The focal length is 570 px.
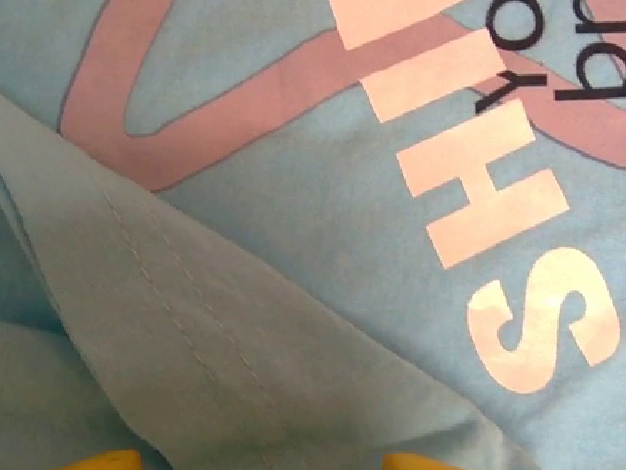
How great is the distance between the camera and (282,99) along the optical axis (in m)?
0.120

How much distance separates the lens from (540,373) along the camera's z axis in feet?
0.420

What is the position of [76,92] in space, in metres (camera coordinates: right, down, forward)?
(-0.047, -0.029, 0.111)

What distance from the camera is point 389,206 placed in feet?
0.407

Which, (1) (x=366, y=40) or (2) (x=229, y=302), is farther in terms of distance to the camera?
(1) (x=366, y=40)

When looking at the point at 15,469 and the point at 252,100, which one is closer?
the point at 15,469

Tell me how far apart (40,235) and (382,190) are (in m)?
0.069

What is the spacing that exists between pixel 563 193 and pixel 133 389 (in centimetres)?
10.2

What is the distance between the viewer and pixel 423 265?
12.5cm

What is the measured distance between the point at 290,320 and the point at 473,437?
4.5cm

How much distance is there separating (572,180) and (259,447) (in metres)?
0.091

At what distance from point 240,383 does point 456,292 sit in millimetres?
53

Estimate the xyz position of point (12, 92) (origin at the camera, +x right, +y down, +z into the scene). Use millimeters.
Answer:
(-60, -29, 109)

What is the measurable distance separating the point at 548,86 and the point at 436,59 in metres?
0.027

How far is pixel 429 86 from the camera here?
128 millimetres

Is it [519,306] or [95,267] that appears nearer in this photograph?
[95,267]

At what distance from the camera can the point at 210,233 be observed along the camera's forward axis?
10.5cm

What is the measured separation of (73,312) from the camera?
0.096 metres

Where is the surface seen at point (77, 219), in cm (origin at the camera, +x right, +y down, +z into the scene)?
(-4.2, -0.3, 9.9)

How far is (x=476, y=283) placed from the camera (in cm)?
12.7

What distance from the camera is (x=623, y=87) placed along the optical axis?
0.138 m
